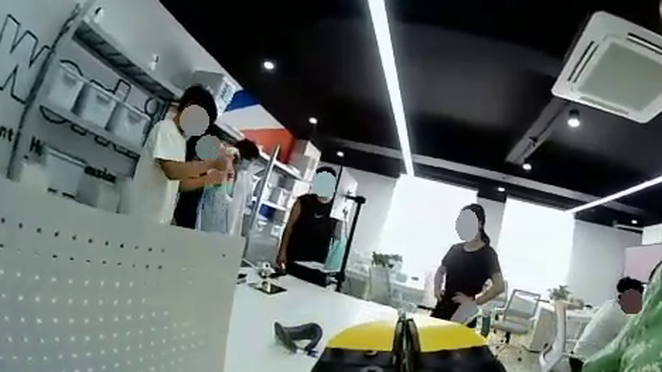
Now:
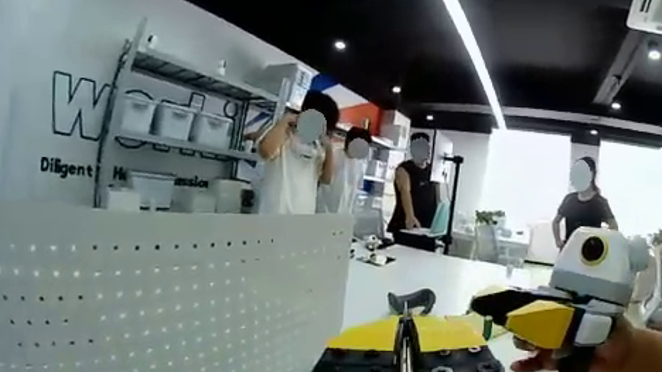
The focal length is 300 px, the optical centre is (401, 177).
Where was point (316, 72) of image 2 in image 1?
[239, 88]
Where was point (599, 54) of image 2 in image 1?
[518, 116]
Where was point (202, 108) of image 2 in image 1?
[126, 98]
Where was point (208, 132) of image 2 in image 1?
[126, 125]
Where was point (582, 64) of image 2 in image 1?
[500, 123]
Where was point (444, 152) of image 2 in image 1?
[348, 190]
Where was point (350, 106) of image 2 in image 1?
[265, 129]
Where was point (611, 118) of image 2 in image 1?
[521, 177]
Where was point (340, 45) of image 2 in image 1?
[269, 66]
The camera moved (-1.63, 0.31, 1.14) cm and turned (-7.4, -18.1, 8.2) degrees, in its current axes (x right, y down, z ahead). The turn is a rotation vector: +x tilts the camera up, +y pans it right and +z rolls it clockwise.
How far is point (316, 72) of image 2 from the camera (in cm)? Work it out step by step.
In image 1: (239, 88)
Lens distortion: too large to triangulate
Depth ≈ 386.9 cm
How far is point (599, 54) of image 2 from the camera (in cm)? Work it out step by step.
In image 1: (518, 116)
Lens distortion: too large to triangulate
Depth ≈ 266.9 cm
